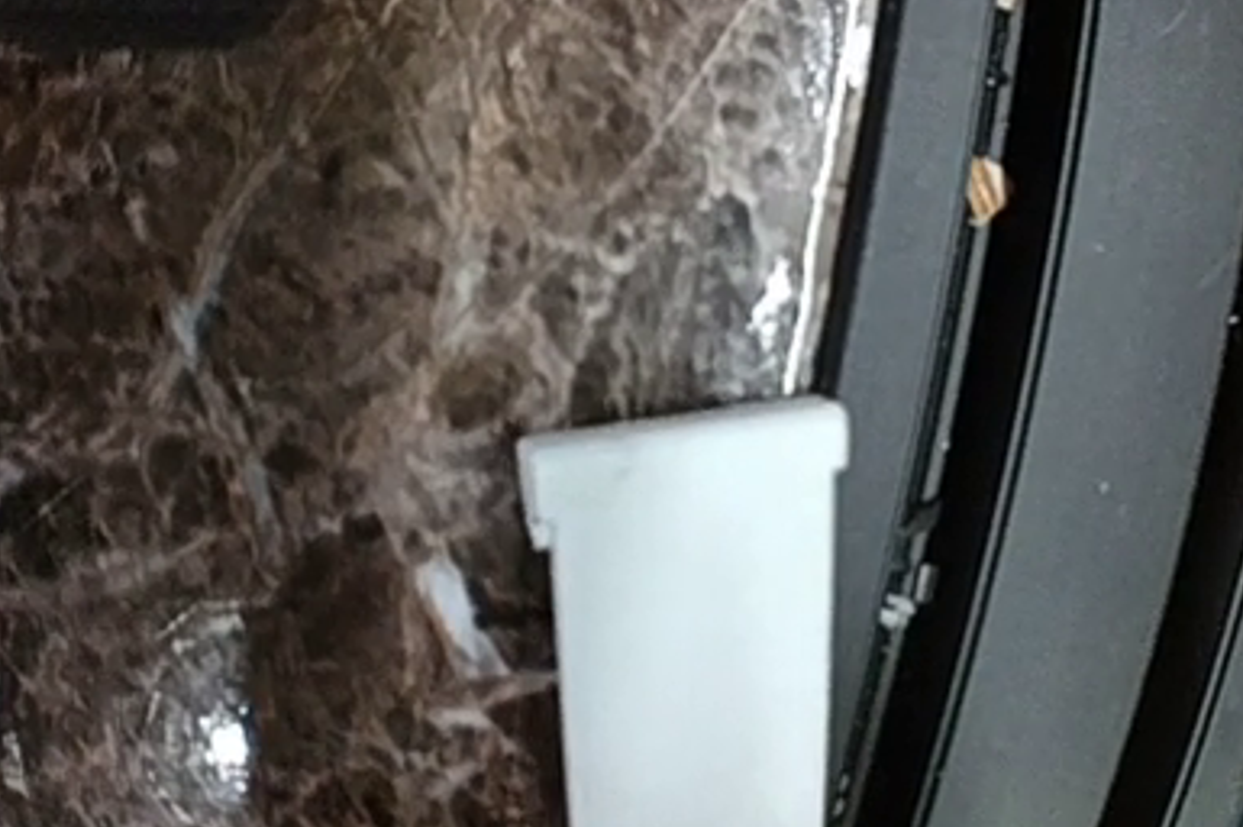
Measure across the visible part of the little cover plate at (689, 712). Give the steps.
True size ≈ 2.2 cm
Opposite edges: (564, 754), (827, 722)
Size in pixels = √((827 - 564)² + (754 - 722)²) = 265 px
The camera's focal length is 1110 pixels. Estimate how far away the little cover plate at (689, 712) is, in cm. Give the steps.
Depth = focal length × true size / size in pixels = 1110 × 2.2 / 265 = 9.2 cm
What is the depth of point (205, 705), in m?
0.09
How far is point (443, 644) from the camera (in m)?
0.09
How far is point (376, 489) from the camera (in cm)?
8.7
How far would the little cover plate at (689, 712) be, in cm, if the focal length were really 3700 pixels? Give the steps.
Depth = focal length × true size / size in pixels = 3700 × 2.2 / 265 = 30.7 cm
